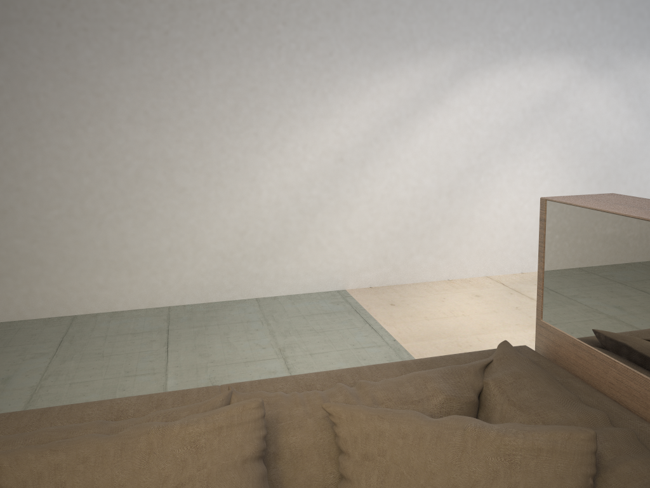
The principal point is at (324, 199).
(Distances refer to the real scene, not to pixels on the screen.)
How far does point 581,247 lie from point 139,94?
297cm

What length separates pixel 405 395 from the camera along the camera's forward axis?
1.15 m

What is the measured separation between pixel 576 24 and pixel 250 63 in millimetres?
2512

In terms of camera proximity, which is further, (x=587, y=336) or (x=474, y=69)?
(x=474, y=69)

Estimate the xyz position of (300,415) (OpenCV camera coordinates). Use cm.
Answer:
(-5, 42, 110)

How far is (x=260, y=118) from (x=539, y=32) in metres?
2.21

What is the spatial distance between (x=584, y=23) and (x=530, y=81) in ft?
2.06

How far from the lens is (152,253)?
12.2 ft

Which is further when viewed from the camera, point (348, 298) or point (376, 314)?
point (348, 298)

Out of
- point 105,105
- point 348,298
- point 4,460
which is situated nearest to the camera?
point 4,460

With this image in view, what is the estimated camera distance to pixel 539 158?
14.3 ft

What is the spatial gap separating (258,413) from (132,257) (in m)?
2.91

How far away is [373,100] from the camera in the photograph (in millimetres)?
3955

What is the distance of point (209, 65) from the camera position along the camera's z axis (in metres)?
3.65

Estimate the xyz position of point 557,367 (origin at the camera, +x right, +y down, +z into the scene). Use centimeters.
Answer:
(55, 40, 133)

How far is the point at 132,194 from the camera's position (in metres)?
3.63

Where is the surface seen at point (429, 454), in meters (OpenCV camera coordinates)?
(0.17, 0.42, 0.93)

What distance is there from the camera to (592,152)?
4.47 m

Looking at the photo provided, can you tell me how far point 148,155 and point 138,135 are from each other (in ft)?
0.47

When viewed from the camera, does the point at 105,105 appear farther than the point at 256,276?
No

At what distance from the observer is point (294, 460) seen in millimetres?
1050

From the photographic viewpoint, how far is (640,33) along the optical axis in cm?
443

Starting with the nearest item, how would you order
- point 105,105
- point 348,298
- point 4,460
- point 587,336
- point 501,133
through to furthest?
point 4,460, point 587,336, point 105,105, point 348,298, point 501,133
